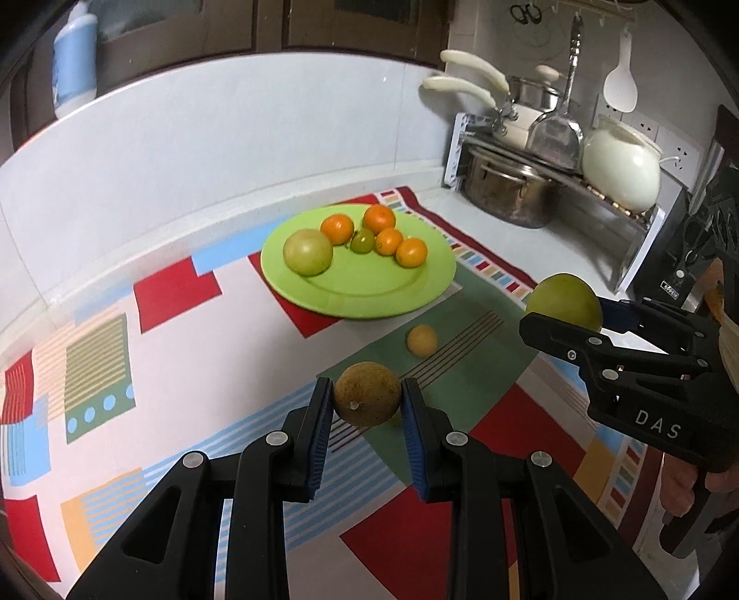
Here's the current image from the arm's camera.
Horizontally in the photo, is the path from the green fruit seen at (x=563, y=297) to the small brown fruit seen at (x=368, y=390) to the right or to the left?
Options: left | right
left
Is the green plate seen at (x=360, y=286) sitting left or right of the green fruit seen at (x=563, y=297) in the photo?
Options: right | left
left
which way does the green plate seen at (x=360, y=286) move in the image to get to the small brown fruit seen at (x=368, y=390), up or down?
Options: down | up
down
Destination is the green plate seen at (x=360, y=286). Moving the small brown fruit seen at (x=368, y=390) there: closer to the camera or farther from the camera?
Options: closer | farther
farther
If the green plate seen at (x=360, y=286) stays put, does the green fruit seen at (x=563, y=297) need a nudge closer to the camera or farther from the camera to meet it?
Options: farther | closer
farther
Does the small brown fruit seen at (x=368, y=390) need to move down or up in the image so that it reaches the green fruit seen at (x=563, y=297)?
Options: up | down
up
